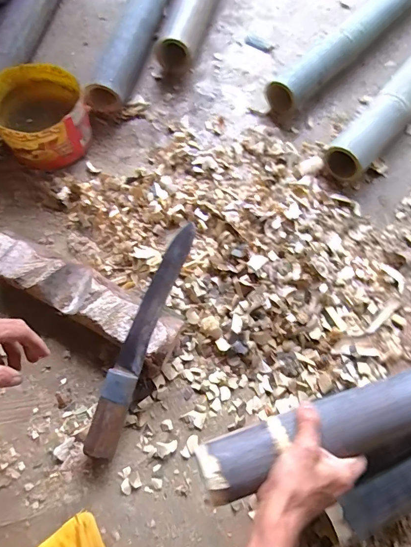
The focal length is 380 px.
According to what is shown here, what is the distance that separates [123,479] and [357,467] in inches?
11.58

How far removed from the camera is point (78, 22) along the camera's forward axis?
77.2cm

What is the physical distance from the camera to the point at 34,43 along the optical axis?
70.8cm

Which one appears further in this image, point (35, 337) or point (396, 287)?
point (396, 287)

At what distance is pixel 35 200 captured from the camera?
25.25 inches

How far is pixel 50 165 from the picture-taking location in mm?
656

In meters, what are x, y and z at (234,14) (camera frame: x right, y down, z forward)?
(0.062, -0.557, 0.781)

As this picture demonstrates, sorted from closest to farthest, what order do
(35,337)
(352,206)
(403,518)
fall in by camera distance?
(35,337), (403,518), (352,206)

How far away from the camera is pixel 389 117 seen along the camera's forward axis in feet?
2.08

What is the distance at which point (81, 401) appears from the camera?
53.8 cm

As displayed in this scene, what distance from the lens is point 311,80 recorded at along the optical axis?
0.69 metres

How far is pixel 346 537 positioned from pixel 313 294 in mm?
299

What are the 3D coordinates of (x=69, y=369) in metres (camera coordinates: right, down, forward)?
(-0.196, 0.136, 0.553)

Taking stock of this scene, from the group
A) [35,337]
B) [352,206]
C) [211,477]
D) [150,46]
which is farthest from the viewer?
[150,46]

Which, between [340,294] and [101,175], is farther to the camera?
[101,175]

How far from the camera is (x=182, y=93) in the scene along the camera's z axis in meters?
0.73

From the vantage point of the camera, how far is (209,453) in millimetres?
385

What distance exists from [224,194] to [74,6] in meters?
0.55

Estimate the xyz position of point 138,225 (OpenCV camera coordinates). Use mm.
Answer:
(-110, -80, 618)

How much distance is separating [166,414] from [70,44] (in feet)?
2.42

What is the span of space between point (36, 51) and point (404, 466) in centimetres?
91.8

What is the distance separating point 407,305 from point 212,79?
0.55 meters

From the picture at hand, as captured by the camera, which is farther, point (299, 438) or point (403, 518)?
point (403, 518)
